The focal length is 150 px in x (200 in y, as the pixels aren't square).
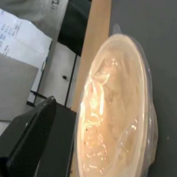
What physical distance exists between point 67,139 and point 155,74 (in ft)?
0.983

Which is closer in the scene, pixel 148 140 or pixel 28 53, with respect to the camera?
pixel 148 140

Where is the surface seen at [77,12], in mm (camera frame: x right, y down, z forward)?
(-77, -409, 1091)

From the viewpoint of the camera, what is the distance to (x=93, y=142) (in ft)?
0.801

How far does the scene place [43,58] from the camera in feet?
8.893

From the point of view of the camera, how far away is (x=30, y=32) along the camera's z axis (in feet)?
8.757

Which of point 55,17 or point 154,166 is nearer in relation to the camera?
point 154,166

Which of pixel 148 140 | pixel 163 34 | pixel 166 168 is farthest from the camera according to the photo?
pixel 163 34

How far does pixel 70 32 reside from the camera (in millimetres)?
1131

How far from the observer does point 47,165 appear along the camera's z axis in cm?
40.5

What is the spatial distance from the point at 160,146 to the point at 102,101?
0.355 ft

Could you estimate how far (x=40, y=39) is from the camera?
8.945ft

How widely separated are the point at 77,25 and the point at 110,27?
667 millimetres

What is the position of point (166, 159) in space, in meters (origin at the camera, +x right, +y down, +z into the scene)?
(0.099, 0.068, 0.184)

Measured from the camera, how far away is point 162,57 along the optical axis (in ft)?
0.767

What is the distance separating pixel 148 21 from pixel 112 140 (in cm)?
19.6

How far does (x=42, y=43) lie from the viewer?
273.0 cm
